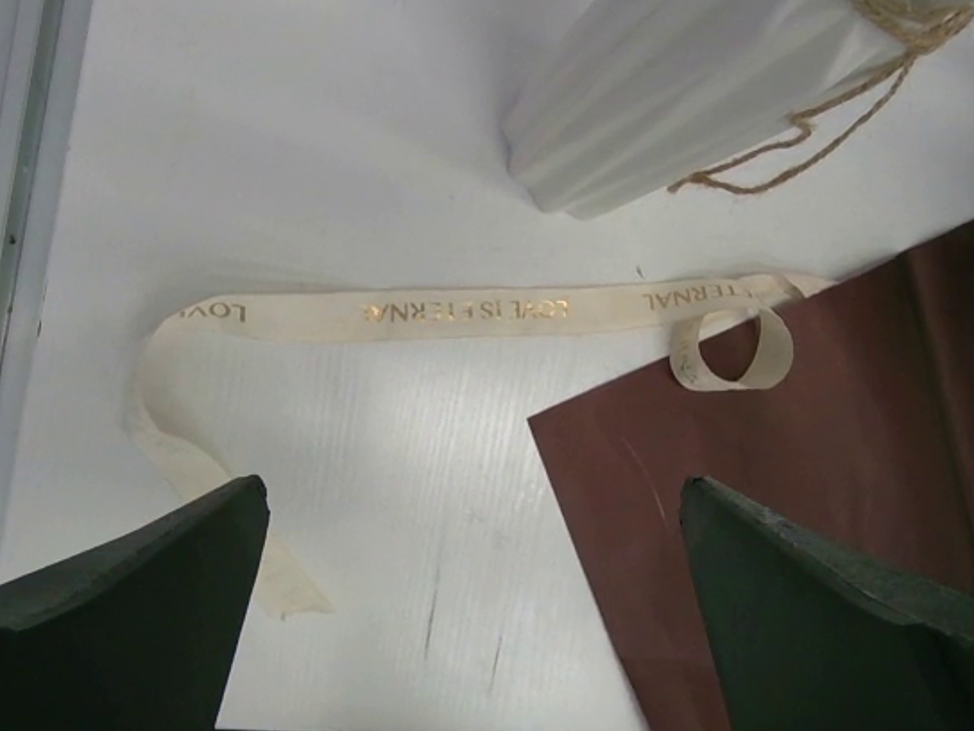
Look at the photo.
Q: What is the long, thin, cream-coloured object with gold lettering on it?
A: A ribbon
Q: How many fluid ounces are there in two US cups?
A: There are 16 US fluid ounces in two US cups.
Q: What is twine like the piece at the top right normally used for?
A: Tying or bundling things
Q: In gripper-forward terms, how far away is the cream ribbon at (475,309) from the tips? Use a full sentence.
A: The axial distance from the jaws to the cream ribbon at (475,309) is 7.7 inches.
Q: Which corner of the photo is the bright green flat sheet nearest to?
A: The flat sheet is dark brown, not bright green, and it is nearest the bottom right corner.
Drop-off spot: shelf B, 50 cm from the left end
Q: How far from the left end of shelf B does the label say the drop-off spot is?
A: 50 cm
